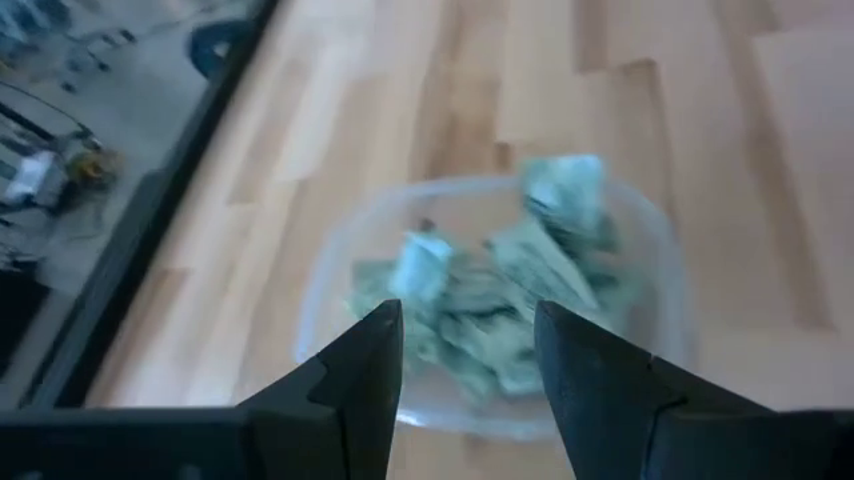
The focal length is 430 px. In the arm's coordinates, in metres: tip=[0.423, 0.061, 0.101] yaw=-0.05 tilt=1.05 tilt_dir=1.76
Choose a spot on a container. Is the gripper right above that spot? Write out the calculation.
Container: pixel (473, 206)
Where the gripper would land: (538, 412)
Gap right in the picture ~ -0.017 m
Gap up in the picture ~ 0.109 m
Picture right, in the arm's axes = (cos(yaw), sin(yaw)) = (cos(-0.05), sin(-0.05)) = (0.999, -0.050)
Picture up, in the arm's axes = (-sin(yaw), cos(yaw)) = (0.050, 0.999)
Move = gap right * picture right + gap up * picture up = -0.017 * (0.999, -0.050) + 0.109 * (0.050, 0.999) = (-0.012, 0.110) m
Target = tip + move = (0.423, 0.061) + (-0.012, 0.110) = (0.411, 0.171) m
Length of the move = sqrt((-0.012)**2 + 0.110**2) = 0.111 m
Lined up (within 0.02 m)? 0.111 >= 0.02, so no
